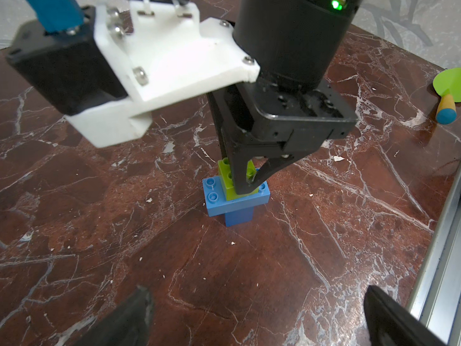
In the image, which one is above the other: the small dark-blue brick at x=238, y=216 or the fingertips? the small dark-blue brick at x=238, y=216
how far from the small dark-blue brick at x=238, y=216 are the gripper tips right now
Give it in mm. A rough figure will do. 150
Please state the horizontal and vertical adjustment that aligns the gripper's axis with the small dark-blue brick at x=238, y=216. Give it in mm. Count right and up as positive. [-22, -60]
